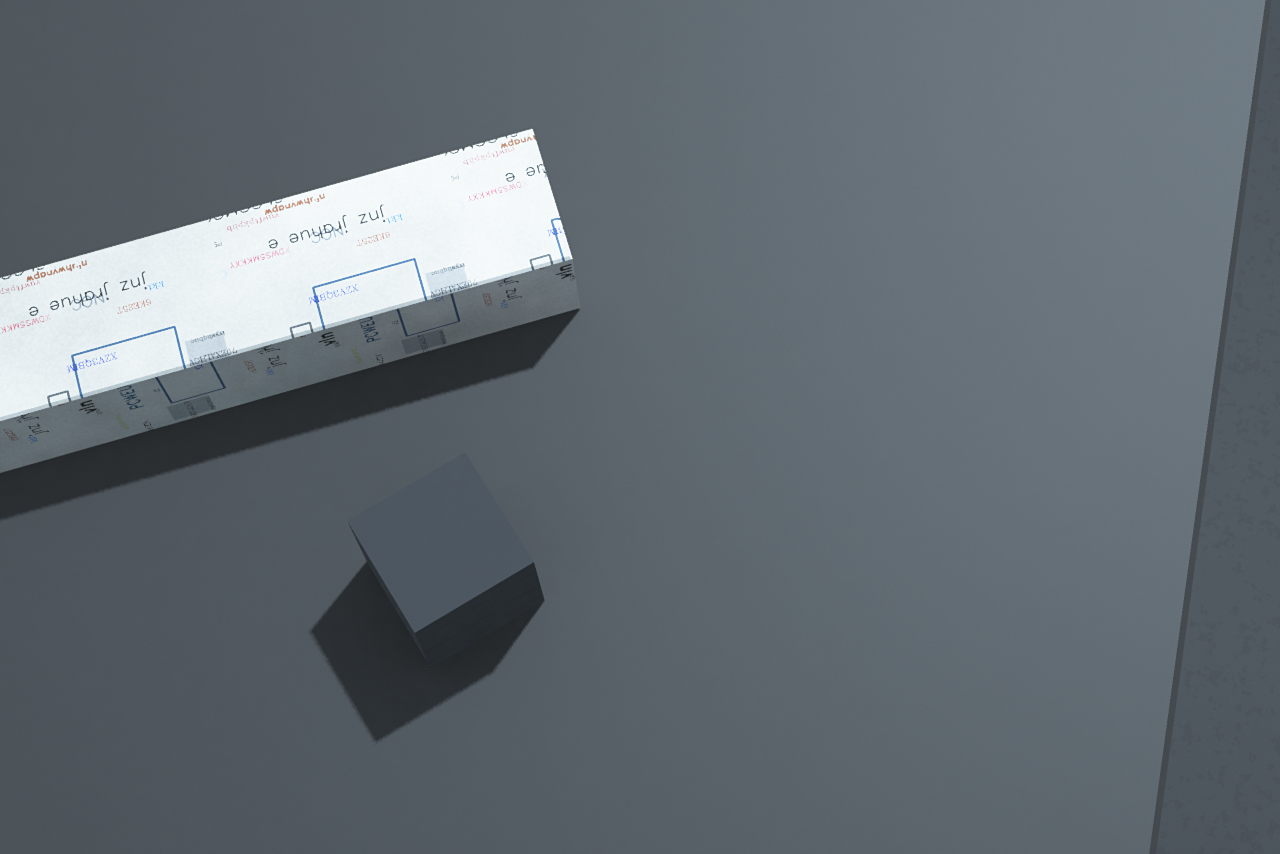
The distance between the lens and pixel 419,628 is 68 centimetres.
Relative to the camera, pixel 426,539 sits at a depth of 69 centimetres.
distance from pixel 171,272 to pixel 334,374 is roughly 6 centimetres
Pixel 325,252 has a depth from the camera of 72 centimetres.
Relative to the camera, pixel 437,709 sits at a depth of 71 centimetres.
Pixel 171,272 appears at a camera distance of 72 centimetres.
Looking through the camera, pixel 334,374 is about 74 centimetres away.
